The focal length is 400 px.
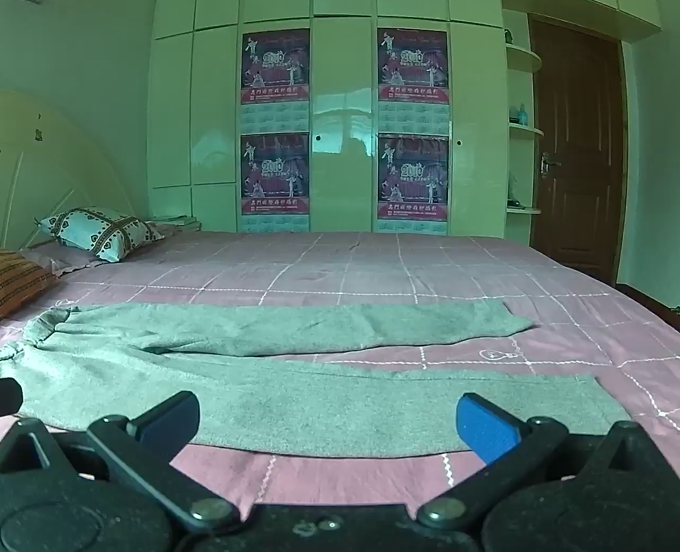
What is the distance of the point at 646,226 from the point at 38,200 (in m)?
3.705

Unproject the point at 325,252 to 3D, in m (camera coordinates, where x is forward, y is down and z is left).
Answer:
(1.221, -0.073, 0.045)

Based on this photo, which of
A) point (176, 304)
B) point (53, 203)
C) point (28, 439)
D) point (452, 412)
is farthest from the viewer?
point (53, 203)

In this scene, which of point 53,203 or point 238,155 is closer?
point 53,203

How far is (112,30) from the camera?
5.161 ft

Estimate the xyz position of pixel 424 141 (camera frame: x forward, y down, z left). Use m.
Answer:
(2.089, -0.755, -0.471)

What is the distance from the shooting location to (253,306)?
2.458ft

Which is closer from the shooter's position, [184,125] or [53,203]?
[53,203]

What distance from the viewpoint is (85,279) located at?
92.5 cm

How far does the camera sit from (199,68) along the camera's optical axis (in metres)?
2.025

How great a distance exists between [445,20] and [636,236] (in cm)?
214.6

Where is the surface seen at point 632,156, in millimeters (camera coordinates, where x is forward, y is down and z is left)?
(2382, -987, -2287)

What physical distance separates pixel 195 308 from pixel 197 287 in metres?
0.133

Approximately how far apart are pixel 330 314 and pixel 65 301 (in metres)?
0.635

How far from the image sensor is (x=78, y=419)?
345 millimetres

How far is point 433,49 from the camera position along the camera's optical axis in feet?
6.374

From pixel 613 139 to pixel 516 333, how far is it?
279.3 cm

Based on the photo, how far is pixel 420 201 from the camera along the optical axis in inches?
85.62

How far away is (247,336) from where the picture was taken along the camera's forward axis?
0.620 metres

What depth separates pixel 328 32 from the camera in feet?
6.384

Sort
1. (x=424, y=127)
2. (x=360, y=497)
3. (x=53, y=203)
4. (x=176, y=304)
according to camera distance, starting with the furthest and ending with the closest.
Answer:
(x=424, y=127), (x=53, y=203), (x=176, y=304), (x=360, y=497)

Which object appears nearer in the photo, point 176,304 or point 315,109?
point 176,304

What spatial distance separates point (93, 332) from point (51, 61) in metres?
1.461
